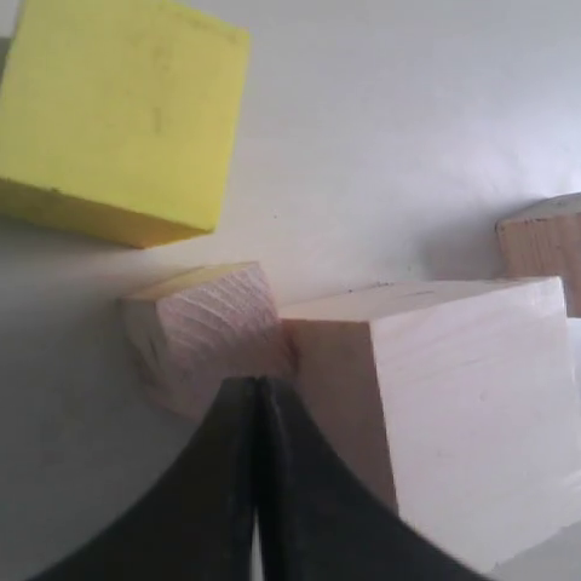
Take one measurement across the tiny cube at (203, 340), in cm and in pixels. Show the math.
Physical size ≈ 4.6 cm
Opposite edges: (144, 365), (276, 311)
Size in the image = √((276 - 144)² + (365 - 311)²) = 143 px
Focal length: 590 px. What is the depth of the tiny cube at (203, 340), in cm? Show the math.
Depth = focal length · physical size / size in the image = 590 · 4.6 / 143 = 19.0 cm
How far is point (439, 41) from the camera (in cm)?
28.5
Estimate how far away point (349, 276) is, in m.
0.252
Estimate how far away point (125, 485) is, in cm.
20.2
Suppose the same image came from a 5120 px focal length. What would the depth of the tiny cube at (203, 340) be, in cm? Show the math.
Depth = focal length · physical size / size in the image = 5120 · 4.6 / 143 = 164.7 cm
